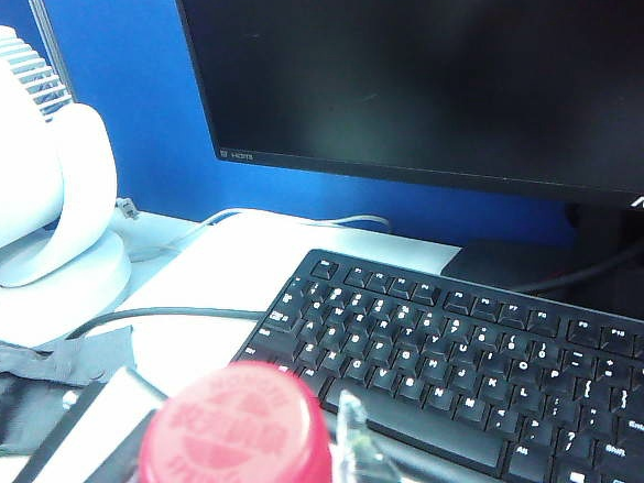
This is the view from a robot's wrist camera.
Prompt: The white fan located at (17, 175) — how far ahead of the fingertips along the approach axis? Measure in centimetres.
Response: 32.4 cm

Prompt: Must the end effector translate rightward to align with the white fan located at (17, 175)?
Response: No

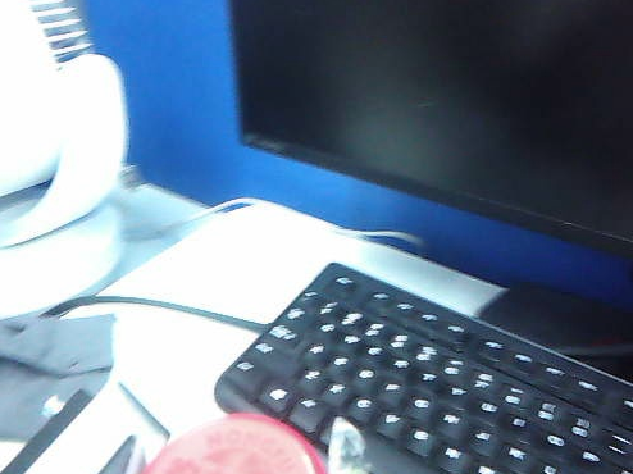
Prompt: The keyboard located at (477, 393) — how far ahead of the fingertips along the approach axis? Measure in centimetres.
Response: 18.9 cm

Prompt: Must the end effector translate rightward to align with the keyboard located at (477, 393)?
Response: Yes

